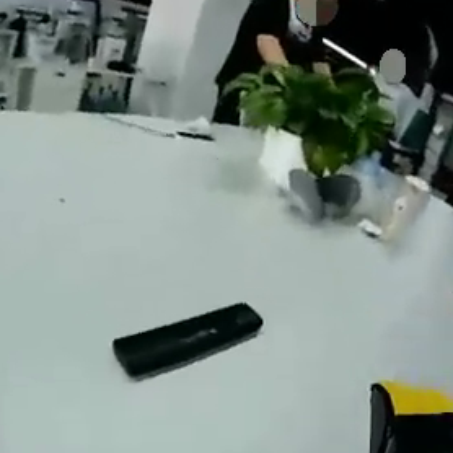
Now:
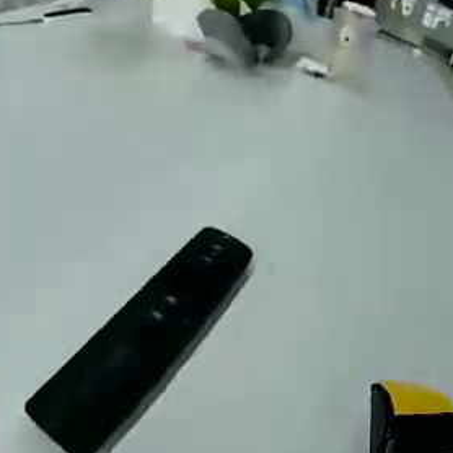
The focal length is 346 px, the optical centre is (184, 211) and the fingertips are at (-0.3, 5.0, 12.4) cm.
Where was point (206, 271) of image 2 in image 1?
[233, 324]
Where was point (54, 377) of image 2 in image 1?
[136, 335]
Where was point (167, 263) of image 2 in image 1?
[212, 311]
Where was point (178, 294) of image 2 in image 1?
[217, 329]
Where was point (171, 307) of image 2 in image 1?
[210, 334]
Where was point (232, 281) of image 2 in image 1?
[244, 332]
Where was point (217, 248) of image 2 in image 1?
[243, 314]
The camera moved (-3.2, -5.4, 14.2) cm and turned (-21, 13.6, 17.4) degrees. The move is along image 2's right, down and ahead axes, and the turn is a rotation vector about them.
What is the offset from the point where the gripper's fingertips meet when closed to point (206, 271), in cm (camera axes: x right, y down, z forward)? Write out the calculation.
Same point in image 1: (233, 324)
Lens distortion: small
Without the rotation = (233, 324) rotated by (21, -13.6, -17.4) degrees = (162, 188)
Parallax in y = 188 - 271 = -83 px
Pixels from centre = 188 - 211 = -23 px
Depth = (focal length · move down - pixels from centre · move ahead) / parallax = (346 · (-5.4) - (-23) · 14.2) / (-83) = (-1868.4 - (-326.6)) / (-83) = -1541.8 / (-83) = 18.6 cm
Right of the camera = (x - centre x) · depth / focal length = (206 - 184) · 18.6 / 346 = 1.2 cm
Down from the camera = (y - centre y) · depth / focal length = (271 - 211) · 18.6 / 346 = 3.2 cm
From the fingertips = (right, down, depth) - fingertips = (1.2, 3.2, 18.6) - (-0.3, 5.0, 12.4) = (1.5, -1.8, 6.2) cm
Would the fingertips close on that exact spot? no
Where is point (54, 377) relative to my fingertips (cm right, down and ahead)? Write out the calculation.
Same point in image 1: (136, 335)
Lens distortion: large, but it has little effect on this depth
Without the rotation = (136, 335) rotated by (21, -13.6, -17.4) degrees = (75, 228)
Parallax in y = 228 - 377 = -149 px
Pixels from centre = 228 - 211 = 17 px
Depth = (focal length · move down - pixels from centre · move ahead) / parallax = (346 · (-5.4) - 17 · 14.2) / (-149) = (-1868.4 - 241.4) / (-149) = -2109.8 / (-149) = 14.2 cm
Right of the camera ≈ -6.2 cm
Down from the camera ≈ 7.8 cm
From the fingertips = (right, down, depth) - fingertips = (-6.2, 7.8, 14.2) - (-0.3, 5.0, 12.4) = (-5.9, 2.8, 1.8) cm
Would the fingertips close on that exact spot? no
